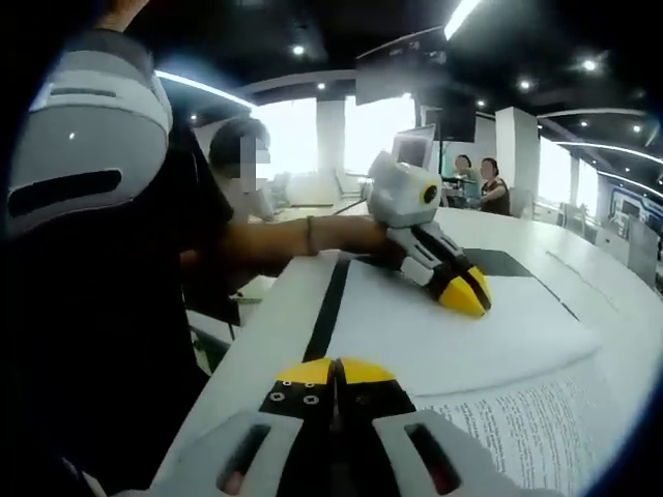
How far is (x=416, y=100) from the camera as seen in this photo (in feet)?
2.736

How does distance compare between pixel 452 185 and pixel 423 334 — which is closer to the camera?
pixel 423 334

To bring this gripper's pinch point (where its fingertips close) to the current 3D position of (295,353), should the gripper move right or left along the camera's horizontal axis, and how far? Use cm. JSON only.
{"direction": "left", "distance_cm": 4.1}

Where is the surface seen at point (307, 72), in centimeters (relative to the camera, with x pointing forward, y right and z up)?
(273.8, -48.3, 315.0)

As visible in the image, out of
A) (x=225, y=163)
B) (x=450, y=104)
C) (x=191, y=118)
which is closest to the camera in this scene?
(x=225, y=163)

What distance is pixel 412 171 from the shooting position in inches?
7.81

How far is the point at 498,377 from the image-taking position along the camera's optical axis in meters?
0.106

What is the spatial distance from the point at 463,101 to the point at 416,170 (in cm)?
483.4

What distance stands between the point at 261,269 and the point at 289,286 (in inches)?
4.43

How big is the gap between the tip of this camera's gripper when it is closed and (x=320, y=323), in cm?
6.0

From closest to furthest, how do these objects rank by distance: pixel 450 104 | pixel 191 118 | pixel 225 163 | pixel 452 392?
pixel 452 392, pixel 225 163, pixel 450 104, pixel 191 118

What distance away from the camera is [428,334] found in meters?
0.161

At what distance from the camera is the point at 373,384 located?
77mm

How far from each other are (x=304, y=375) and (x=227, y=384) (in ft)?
0.261

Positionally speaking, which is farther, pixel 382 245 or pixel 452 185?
pixel 452 185

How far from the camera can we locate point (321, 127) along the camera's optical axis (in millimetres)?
4000

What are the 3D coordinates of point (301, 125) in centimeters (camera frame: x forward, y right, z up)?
(400.2, -70.7, 277.1)

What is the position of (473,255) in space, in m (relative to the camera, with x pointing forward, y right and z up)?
(0.321, 0.238, 0.002)

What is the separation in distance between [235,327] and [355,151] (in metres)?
4.410

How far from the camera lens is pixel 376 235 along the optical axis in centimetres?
26.3

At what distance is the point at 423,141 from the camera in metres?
0.822

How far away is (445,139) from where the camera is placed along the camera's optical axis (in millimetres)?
1640

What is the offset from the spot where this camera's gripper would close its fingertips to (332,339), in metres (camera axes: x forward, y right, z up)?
(0.036, -0.014, -0.010)

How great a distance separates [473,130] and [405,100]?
295.5cm

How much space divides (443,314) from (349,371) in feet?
0.439

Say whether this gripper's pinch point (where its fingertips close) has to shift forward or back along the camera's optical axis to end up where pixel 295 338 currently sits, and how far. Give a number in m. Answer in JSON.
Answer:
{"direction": "forward", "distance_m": 0.039}

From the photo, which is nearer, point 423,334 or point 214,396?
point 214,396
